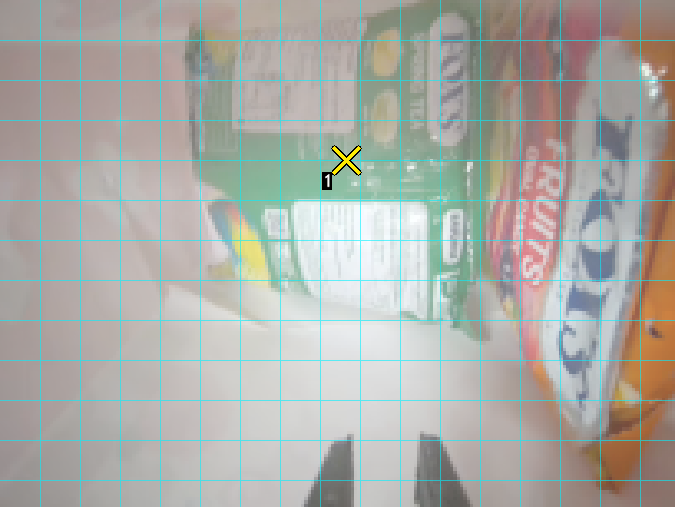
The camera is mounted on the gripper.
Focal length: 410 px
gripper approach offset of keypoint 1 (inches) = 4
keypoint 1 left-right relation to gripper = left
